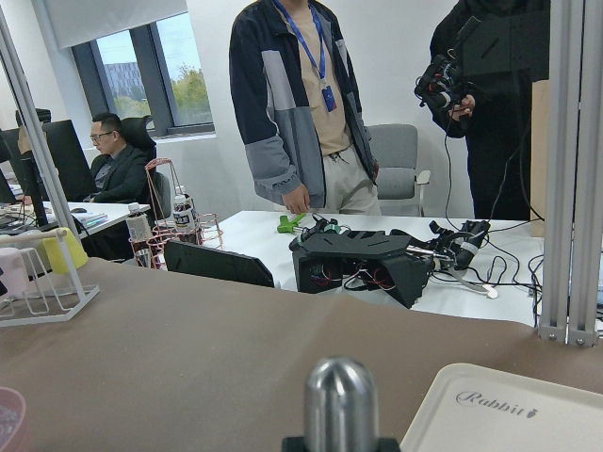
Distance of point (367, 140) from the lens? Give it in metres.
1.763 m or so.
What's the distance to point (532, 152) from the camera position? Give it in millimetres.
It's roughly 1079 mm from the lens.
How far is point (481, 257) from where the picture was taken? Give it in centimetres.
Close to 108.9 cm.
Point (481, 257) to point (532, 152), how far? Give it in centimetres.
About 29.0 cm.
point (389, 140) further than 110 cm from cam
yes
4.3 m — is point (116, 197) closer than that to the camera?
yes
